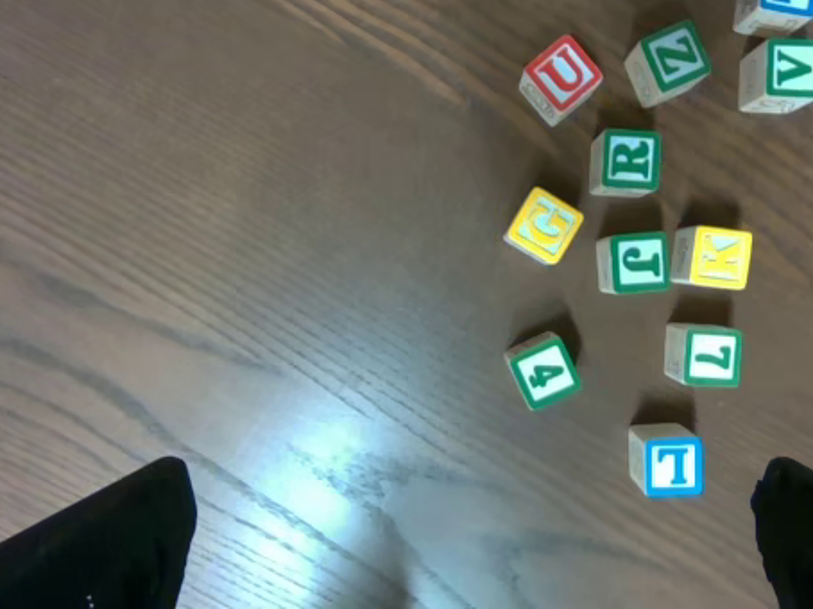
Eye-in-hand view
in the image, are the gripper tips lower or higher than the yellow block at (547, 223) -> lower
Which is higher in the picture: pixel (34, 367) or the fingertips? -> pixel (34, 367)
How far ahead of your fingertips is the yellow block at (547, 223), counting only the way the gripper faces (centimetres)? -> around 21.2 centimetres
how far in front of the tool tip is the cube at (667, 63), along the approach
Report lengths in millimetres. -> around 246 millimetres
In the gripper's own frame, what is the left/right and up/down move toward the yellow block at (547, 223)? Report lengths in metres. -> right: 0.040 metres, down: 0.029 metres
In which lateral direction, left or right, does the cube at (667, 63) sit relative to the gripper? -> right
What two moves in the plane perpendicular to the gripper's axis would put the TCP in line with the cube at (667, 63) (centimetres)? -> right: 10.1 centimetres, up: 4.4 centimetres
